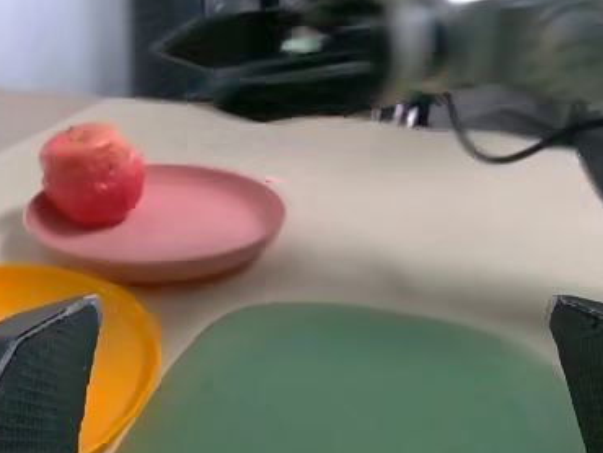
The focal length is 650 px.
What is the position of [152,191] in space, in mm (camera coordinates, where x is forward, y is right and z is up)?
(547, -128, 30)

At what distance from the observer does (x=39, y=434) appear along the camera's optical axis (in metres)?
0.074

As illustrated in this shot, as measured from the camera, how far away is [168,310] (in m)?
0.390

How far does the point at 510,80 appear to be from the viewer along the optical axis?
1.147 ft

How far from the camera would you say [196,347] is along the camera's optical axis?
0.352 m

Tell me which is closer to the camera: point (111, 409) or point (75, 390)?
point (75, 390)

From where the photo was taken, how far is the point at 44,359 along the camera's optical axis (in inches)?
3.05

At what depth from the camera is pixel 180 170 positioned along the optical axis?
57.4 cm

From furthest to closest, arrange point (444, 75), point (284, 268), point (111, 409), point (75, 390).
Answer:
point (284, 268) > point (444, 75) > point (111, 409) > point (75, 390)

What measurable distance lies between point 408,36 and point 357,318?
0.542 ft

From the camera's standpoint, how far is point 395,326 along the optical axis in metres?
0.385

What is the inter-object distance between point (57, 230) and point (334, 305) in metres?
0.208

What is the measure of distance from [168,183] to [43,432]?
1.643 ft

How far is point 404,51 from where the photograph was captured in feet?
1.050

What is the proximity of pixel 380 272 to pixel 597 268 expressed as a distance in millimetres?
164

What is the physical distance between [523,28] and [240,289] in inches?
8.85

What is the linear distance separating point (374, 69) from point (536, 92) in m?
0.099

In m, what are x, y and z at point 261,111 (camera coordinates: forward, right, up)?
(0.310, -0.019, 0.054)

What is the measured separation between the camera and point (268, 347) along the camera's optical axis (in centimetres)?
35.8

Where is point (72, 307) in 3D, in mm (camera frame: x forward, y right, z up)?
(90, -33, -12)

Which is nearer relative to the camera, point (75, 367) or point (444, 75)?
point (75, 367)

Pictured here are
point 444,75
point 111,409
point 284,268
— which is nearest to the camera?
point 111,409
